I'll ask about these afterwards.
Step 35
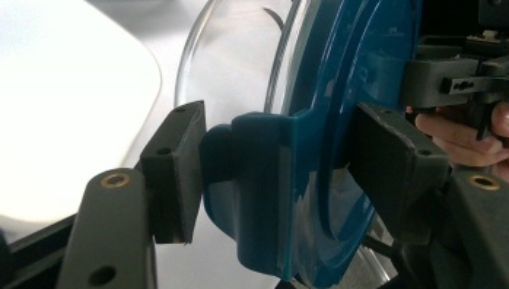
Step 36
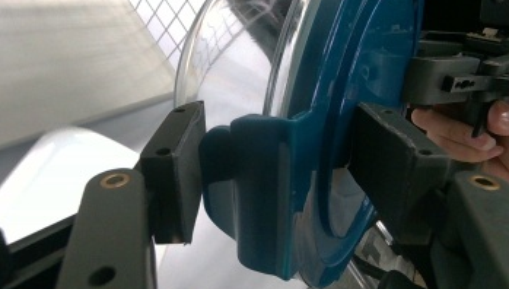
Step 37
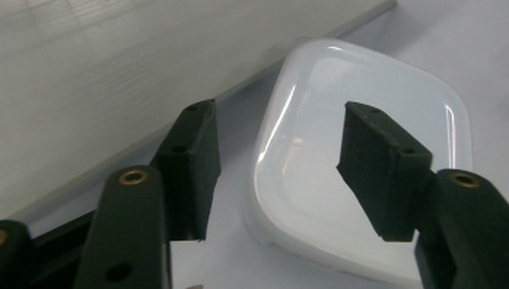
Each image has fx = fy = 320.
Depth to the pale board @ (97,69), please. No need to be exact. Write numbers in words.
two hundred fifteen millimetres
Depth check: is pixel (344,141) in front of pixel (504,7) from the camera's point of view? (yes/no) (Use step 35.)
yes
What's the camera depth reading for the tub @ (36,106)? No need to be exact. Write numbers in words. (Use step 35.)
one hundred fifty millimetres
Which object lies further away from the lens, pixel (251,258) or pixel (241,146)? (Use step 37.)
pixel (241,146)
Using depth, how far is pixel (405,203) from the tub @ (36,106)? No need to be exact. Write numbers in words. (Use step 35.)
one hundred sixty-one millimetres
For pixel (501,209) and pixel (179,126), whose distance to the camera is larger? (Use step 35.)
pixel (179,126)
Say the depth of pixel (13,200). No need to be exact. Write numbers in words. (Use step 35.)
one hundred thirty-two millimetres
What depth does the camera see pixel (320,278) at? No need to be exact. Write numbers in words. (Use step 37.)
one hundred ninety-three millimetres
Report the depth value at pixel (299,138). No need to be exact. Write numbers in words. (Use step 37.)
one hundred fifty-nine millimetres
